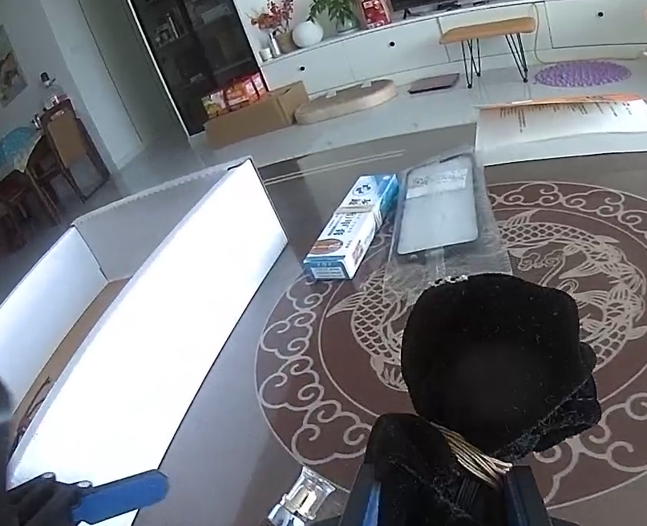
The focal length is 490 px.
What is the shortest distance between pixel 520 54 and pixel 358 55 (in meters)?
0.971

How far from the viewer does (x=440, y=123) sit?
2.173 m

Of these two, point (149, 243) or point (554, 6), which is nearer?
point (149, 243)

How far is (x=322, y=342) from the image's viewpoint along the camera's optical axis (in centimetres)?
36.7

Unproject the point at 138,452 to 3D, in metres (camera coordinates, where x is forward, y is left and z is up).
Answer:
(0.317, 0.138, -0.125)

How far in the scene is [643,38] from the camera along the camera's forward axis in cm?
215.8

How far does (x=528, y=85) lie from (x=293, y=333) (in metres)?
2.293

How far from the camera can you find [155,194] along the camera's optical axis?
0.521m

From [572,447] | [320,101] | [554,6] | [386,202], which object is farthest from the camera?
[320,101]

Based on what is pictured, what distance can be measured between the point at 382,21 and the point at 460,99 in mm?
850

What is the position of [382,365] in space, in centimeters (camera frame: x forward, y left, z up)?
(32.3, -3.9, -6.8)

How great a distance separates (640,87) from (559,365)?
2.330 meters

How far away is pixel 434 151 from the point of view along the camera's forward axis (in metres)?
0.582

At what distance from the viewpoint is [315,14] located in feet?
9.670

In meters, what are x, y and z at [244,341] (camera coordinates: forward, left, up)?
(0.410, 0.067, -0.064)

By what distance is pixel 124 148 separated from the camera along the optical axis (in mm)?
4528

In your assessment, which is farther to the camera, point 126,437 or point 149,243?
point 149,243

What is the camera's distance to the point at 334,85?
120.67 inches

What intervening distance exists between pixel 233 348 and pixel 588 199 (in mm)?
336

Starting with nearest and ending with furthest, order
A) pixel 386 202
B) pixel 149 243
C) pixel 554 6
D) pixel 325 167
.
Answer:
pixel 386 202
pixel 149 243
pixel 325 167
pixel 554 6

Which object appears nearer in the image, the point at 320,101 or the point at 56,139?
the point at 320,101

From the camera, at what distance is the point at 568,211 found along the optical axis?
1.265 ft

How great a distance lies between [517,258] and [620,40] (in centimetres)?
269.6
